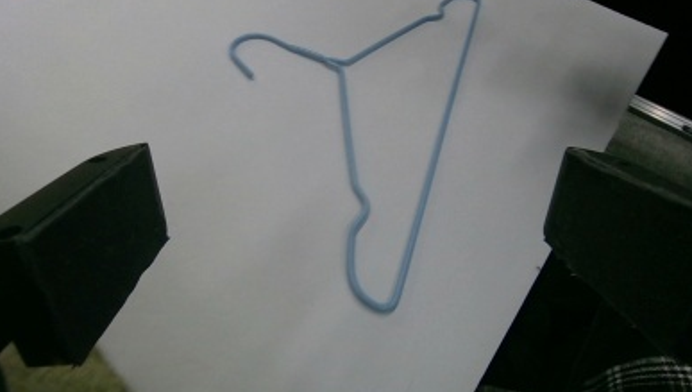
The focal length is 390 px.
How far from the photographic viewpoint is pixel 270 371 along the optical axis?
0.199 meters

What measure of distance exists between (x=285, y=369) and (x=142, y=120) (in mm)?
203

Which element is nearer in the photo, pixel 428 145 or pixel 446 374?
pixel 446 374

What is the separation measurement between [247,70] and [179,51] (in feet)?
0.207

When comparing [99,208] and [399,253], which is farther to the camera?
[399,253]

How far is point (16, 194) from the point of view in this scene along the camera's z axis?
22.9 cm

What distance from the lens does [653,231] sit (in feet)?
0.214

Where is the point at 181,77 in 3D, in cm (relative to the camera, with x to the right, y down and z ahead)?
(-13.4, -9.6, 30.9)

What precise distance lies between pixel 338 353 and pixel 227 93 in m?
0.213

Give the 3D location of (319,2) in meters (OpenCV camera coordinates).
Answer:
(-0.029, -0.202, 0.403)

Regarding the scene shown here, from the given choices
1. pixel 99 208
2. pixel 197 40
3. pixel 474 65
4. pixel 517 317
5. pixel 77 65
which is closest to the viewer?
pixel 99 208

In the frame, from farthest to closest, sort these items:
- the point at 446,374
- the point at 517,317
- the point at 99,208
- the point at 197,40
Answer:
1. the point at 197,40
2. the point at 517,317
3. the point at 446,374
4. the point at 99,208

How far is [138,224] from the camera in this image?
0.078 m

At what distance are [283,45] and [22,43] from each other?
21.1 centimetres

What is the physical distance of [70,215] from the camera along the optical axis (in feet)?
0.197

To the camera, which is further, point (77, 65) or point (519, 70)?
point (519, 70)

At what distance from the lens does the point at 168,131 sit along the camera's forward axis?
27.7 cm

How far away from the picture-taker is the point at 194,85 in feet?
1.007

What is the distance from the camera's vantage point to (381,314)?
0.226m

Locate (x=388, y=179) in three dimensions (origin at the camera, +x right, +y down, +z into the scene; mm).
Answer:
(31, -12, 284)

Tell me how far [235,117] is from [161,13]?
150 millimetres

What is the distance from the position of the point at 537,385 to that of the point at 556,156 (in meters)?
0.180

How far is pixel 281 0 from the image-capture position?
1.291 feet
